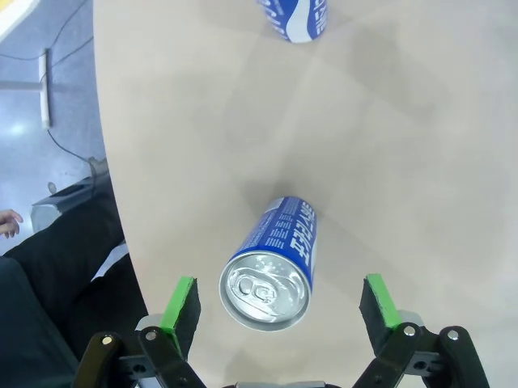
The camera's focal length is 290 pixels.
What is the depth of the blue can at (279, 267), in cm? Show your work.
Real size ≈ 4.8 cm
Endpoints: (244, 241), (312, 291)
Apparent size = √((312 - 244)² + (291 - 241)²) = 84 px
Distance = focal length · real size / apparent size = 290 · 4.8 / 84 = 16.6 cm
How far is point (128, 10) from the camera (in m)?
0.265
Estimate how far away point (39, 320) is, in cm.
43.6
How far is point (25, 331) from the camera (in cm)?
39.4
